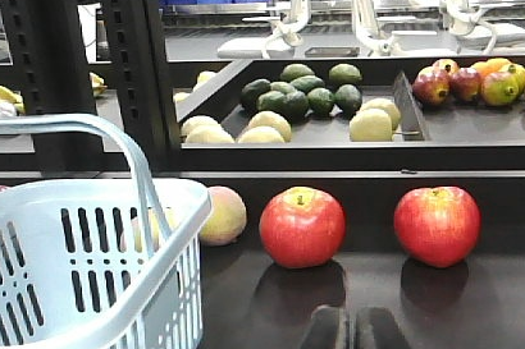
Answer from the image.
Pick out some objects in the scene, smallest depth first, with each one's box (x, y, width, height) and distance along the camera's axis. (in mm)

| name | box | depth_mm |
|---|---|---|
| red apple | [394, 187, 87, 81] | 689 |
| red apple | [259, 187, 87, 81] | 695 |
| red apple | [412, 69, 37, 37] | 1336 |
| red apple | [449, 66, 32, 36] | 1370 |

